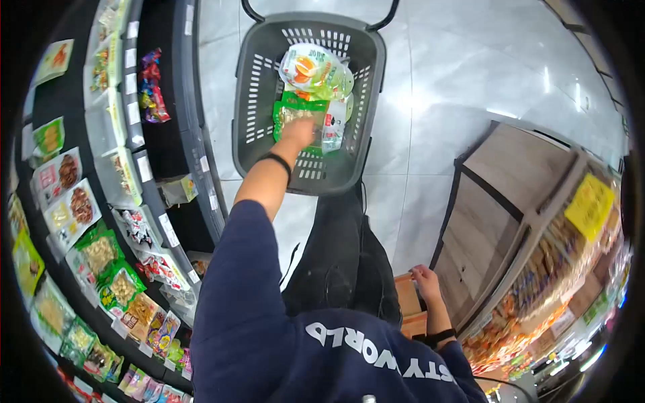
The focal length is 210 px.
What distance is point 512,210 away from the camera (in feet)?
1.79

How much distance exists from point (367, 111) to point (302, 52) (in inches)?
12.90

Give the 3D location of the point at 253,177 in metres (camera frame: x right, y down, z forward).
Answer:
(-0.111, -0.038, 0.313)

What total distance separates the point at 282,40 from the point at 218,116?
638 mm

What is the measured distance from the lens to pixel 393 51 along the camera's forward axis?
73.7 cm

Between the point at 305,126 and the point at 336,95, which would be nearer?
the point at 305,126

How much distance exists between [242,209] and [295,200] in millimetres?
921

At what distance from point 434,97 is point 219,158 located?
121.9cm

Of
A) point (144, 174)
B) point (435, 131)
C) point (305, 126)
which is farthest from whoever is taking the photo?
point (435, 131)

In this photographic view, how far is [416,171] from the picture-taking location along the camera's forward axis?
1.05 m

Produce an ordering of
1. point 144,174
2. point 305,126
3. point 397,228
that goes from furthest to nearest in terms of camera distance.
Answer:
point 397,228, point 144,174, point 305,126

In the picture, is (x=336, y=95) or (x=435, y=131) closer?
(x=336, y=95)

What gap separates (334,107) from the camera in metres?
0.70

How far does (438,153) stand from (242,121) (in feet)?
3.17

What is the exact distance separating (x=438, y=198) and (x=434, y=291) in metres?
0.88

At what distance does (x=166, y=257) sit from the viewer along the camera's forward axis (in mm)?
721

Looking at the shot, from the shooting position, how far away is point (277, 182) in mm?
332

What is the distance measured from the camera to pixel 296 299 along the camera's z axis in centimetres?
42.3

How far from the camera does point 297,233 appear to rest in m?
1.32

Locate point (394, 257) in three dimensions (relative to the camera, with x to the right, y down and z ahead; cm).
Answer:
(50.5, 40.0, 138.0)

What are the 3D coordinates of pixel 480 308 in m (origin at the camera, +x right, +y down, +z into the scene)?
(0.708, 0.483, 0.635)

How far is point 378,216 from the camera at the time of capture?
1208 mm

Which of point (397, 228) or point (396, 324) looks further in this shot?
point (397, 228)
